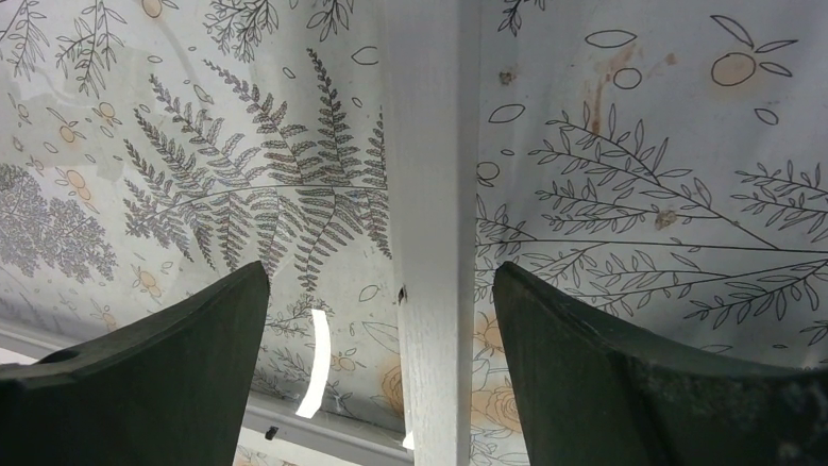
> The white strip located at (309, 406) within 96 mm of the fingers' ends?
no
